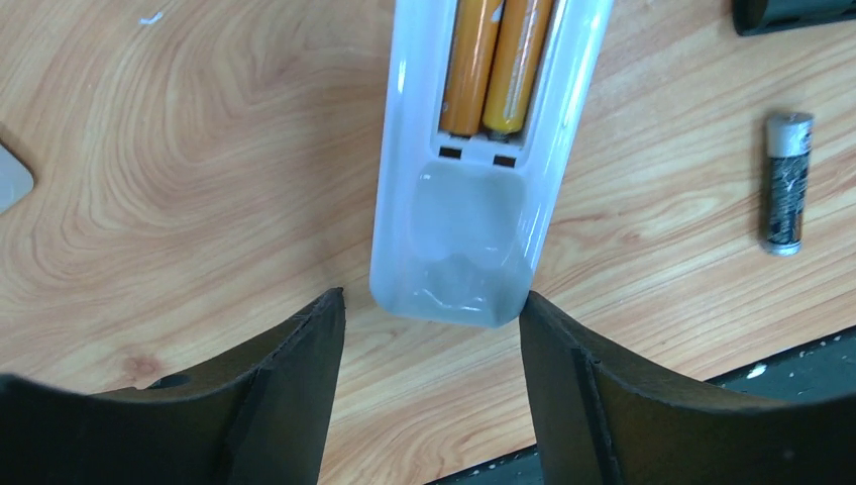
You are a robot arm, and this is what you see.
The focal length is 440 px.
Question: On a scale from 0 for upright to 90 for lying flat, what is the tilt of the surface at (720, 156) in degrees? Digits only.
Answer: 90

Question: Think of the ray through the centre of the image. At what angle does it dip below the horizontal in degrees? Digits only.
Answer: 63

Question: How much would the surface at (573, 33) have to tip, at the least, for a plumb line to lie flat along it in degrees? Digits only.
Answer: 87

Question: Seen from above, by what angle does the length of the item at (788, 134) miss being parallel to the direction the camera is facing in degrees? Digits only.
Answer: 20

